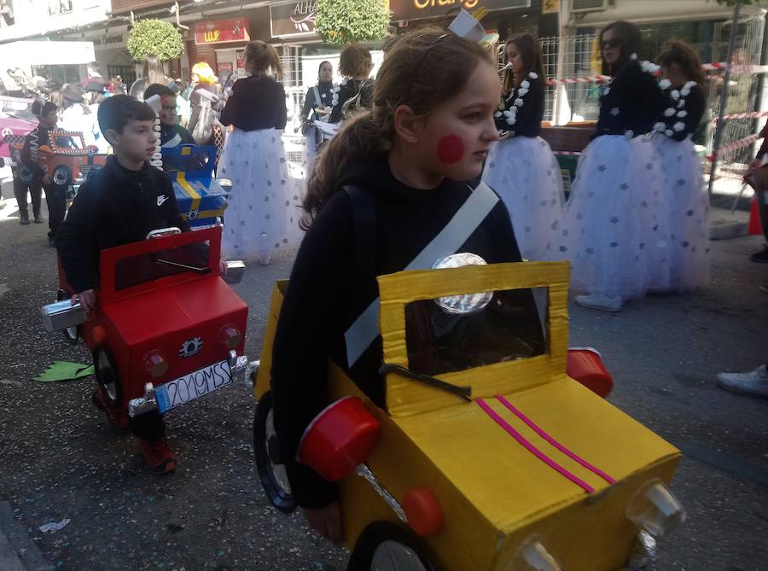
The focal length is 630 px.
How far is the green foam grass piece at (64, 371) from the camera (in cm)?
395.7
